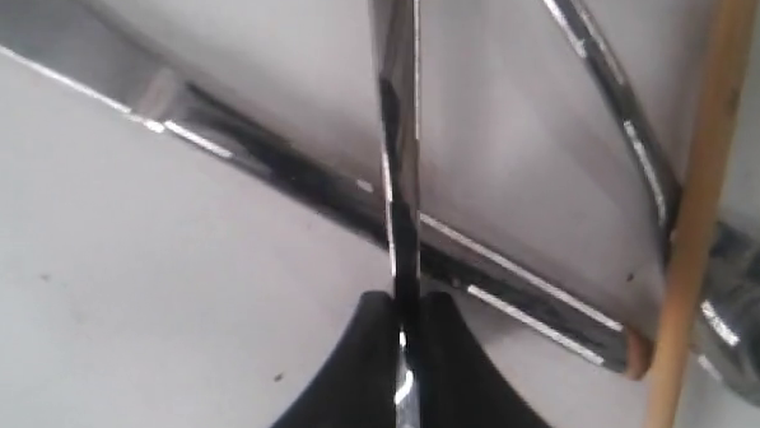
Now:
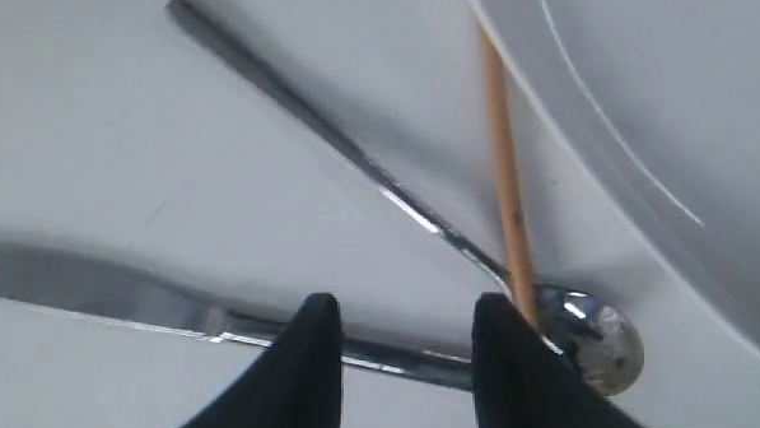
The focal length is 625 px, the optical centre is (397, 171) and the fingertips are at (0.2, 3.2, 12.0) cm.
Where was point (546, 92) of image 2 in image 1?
out of view
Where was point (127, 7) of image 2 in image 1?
out of view
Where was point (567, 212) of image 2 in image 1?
out of view
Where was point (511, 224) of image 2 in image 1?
[718, 108]
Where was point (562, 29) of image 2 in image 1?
out of view
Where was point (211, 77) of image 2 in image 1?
out of view
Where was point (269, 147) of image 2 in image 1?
out of view
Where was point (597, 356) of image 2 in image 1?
out of view
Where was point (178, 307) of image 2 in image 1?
[110, 54]
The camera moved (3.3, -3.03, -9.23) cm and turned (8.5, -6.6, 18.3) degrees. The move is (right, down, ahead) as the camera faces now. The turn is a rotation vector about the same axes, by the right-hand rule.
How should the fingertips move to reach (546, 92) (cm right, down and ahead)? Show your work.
In image 1: out of view, so can't triangulate
Depth ≈ 21.9 cm
Right of the camera = (x − centre x) × depth ÷ focal length = (546 − 397) × 21.9 ÷ 625 = 5.2 cm
Down from the camera = (y − centre y) × depth ÷ focal length = (92 − 171) × 21.9 ÷ 625 = -2.8 cm
Offset = (right, down, depth) − fingertips = (5.2, -2.8, 21.9) − (0.2, 3.2, 12.0) = (5.0, -6.0, 9.9) cm
Between the fingers? no
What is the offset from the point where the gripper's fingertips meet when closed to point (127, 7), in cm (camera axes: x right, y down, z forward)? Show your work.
In image 1: out of view, so can't triangulate
Depth ≈ 22.1 cm
Right of the camera = (x − centre x) × depth ÷ focal length = (127 − 397) × 22.1 ÷ 625 = -9.5 cm
Down from the camera = (y − centre y) × depth ÷ focal length = (7 − 171) × 22.1 ÷ 625 = -5.8 cm
Offset = (right, down, depth) − fingertips = (-9.5, -5.8, 22.1) − (0.2, 3.2, 12.0) = (-9.7, -9.0, 10.1) cm
Between the fingers? no
